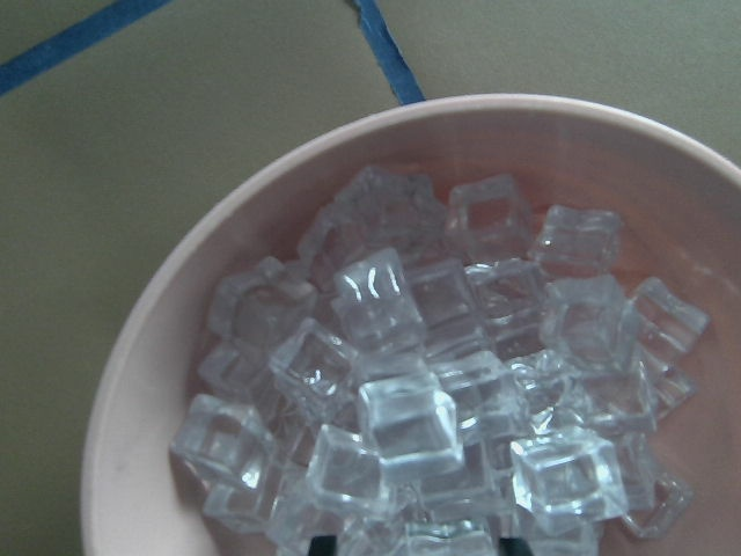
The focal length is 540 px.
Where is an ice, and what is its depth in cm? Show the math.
Pixel: (577, 242)
Edges: (537, 238), (618, 248)
Apparent span = √((618 − 537)² + (248 − 238)²) = 82 px
Physical span ≈ 2.7 cm
Depth = focal length × physical span ÷ apparent span = 540 × 2.7 ÷ 82 = 17.8 cm
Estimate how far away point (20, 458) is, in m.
0.223
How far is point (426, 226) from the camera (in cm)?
16.4
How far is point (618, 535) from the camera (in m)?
0.195
